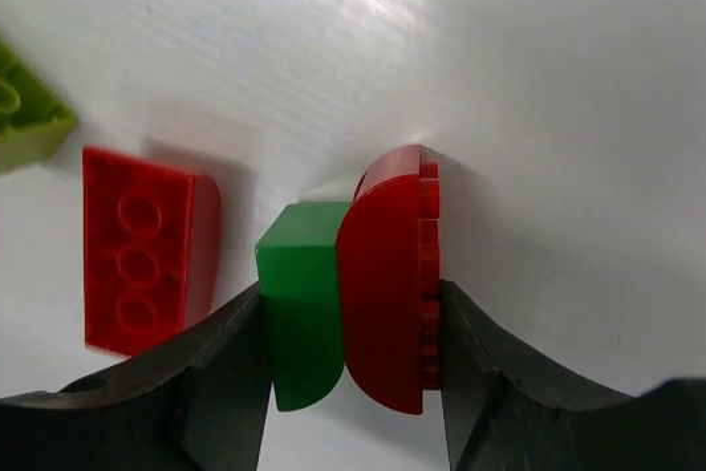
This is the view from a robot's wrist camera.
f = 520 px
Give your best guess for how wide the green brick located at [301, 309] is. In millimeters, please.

19 millimetres

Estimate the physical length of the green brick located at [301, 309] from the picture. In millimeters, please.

56 millimetres

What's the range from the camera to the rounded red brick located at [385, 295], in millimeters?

122 millimetres

